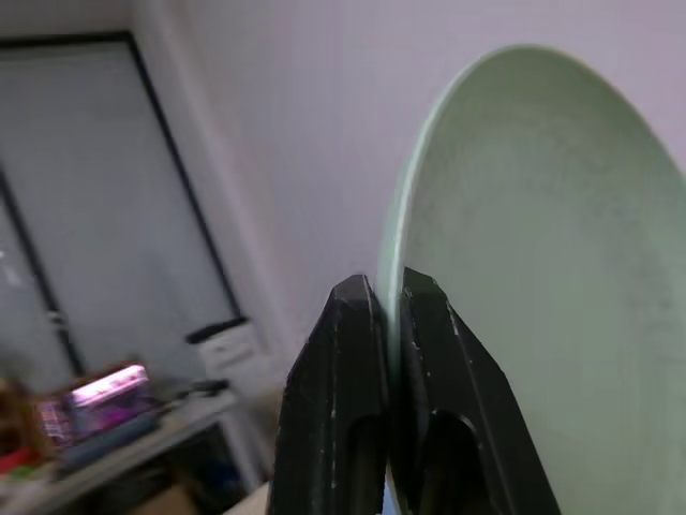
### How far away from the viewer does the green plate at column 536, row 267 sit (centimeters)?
14.9

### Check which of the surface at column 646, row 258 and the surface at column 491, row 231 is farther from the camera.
surface at column 646, row 258

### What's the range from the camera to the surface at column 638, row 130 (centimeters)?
16.5

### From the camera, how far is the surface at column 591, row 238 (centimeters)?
17.0

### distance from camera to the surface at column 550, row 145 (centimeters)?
15.1

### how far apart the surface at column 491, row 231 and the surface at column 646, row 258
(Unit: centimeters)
9.2

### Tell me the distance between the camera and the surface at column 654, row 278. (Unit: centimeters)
17.6

